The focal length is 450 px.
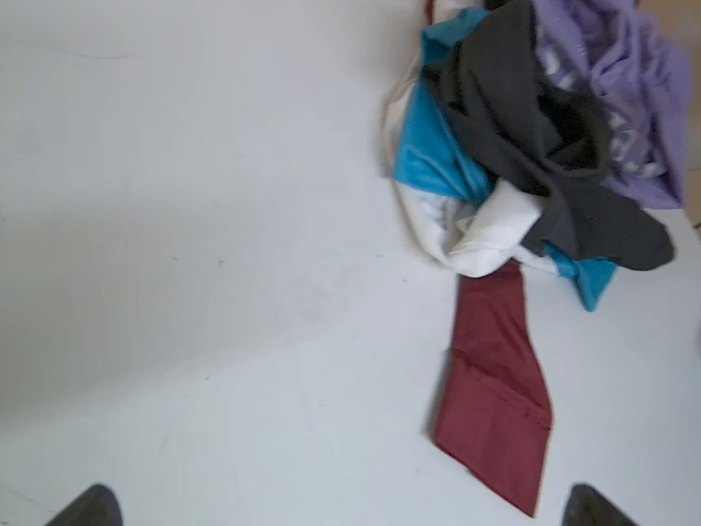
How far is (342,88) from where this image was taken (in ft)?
1.393

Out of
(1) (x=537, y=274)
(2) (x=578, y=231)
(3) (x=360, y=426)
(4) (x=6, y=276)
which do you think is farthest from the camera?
(1) (x=537, y=274)

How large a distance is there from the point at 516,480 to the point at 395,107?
1.028ft

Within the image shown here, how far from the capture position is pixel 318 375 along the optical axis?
0.996 feet

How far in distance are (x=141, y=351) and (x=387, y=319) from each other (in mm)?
173

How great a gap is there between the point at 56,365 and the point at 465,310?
29.1 cm

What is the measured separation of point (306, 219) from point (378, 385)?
0.128 m

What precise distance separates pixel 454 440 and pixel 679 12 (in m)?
0.727

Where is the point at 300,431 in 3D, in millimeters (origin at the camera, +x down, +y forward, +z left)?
(100, 284, 32)

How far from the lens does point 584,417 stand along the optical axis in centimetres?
40.3

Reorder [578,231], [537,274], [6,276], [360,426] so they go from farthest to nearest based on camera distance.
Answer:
[537,274] → [578,231] → [360,426] → [6,276]

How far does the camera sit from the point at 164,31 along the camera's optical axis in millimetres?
356

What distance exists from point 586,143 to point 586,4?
14.2 cm

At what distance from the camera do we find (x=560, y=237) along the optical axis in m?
0.406

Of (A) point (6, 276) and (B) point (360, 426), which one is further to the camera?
(B) point (360, 426)

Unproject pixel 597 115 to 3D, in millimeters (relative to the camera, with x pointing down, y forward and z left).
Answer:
(-131, 425, -233)

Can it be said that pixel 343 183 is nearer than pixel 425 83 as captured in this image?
Yes

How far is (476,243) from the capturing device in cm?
37.2

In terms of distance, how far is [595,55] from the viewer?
1.453 ft

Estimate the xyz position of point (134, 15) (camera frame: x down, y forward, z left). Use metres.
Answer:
(-0.184, 0.349, 0.171)

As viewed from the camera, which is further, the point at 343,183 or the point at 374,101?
the point at 374,101

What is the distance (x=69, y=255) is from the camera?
0.263 m

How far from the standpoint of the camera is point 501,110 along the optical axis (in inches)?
14.91
